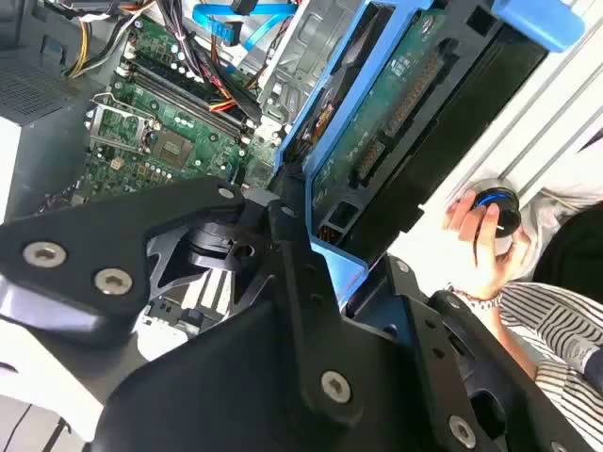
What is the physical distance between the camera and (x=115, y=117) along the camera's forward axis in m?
0.444

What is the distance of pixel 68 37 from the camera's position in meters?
0.409

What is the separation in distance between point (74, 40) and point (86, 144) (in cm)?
11.7

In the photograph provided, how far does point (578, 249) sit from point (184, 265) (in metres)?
0.849

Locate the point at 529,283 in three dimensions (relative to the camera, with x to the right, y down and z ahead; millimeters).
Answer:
(514, 133, 827)

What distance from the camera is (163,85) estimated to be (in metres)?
0.405

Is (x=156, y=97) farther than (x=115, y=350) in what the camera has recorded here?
Yes

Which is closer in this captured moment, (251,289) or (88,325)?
(88,325)

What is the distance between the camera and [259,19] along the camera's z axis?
39.9cm

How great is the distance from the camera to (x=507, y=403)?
0.088 meters

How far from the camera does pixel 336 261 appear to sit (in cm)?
12.5

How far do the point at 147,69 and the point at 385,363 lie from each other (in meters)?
0.405

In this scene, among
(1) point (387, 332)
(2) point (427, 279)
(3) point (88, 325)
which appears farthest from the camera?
(2) point (427, 279)

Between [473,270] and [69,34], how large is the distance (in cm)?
56.2

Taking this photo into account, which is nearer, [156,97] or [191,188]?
[191,188]

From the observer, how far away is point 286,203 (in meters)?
0.123

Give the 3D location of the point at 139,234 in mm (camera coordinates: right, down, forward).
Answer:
(-34, 2, 79)

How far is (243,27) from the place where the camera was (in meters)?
0.404

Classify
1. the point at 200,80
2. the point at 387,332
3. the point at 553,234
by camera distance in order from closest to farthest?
the point at 387,332 → the point at 200,80 → the point at 553,234

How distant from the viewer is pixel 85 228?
0.073 metres

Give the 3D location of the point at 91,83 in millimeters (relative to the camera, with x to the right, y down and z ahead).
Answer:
(-239, -163, 426)

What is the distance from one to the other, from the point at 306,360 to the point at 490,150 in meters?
0.490

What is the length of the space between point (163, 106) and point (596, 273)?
812 millimetres
